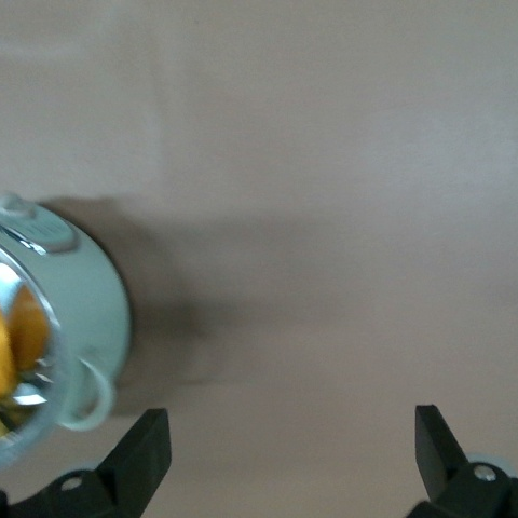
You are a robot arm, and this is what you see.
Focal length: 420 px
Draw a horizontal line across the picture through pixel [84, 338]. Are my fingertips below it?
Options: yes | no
yes
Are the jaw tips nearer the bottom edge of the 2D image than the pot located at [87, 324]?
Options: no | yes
yes
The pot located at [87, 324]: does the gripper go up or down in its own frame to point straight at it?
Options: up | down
down
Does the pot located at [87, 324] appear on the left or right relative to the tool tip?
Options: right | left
left
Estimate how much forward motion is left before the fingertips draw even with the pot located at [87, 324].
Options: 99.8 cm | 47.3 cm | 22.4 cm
22.4 cm
